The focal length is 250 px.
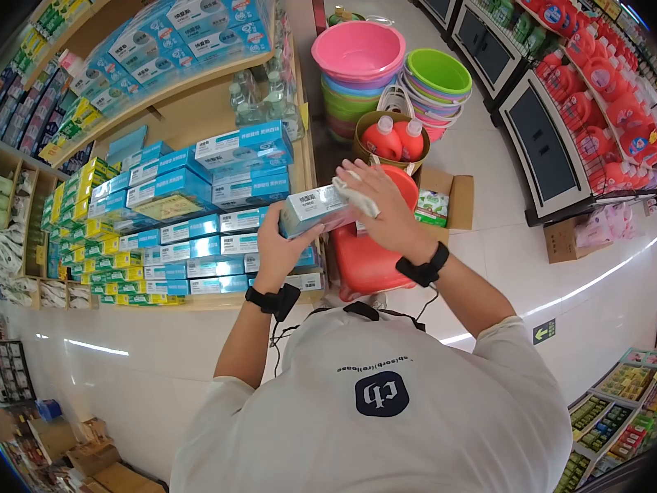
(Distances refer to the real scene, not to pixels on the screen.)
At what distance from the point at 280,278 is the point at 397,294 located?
114.4 centimetres

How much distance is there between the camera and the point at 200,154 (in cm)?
44.2

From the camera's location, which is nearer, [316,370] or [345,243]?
[316,370]

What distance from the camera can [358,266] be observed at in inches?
35.28

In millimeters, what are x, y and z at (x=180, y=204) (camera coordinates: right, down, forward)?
(-328, -92, 486)

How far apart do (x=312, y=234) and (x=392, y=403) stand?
0.900ft

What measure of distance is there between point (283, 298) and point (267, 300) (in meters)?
0.04

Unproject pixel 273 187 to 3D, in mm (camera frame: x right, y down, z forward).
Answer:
(-120, -128, 527)

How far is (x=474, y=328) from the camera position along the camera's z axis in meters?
0.36

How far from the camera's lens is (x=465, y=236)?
1.66 meters

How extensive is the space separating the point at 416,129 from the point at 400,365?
93.2cm

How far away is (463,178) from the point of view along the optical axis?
119.3 centimetres

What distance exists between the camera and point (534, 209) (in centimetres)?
133.6

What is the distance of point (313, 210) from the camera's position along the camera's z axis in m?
0.35

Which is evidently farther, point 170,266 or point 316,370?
point 170,266

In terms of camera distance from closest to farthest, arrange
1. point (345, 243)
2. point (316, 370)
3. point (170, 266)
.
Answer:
1. point (316, 370)
2. point (170, 266)
3. point (345, 243)

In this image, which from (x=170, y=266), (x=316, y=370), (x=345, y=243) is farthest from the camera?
(x=345, y=243)

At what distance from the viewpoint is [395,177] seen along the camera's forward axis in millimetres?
787

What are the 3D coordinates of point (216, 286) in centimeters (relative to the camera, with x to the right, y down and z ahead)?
(-31.2, 11.3, 65.0)

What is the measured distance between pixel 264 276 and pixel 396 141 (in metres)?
0.85

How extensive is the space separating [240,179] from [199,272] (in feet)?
1.00

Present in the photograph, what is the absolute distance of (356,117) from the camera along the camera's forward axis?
1142 millimetres
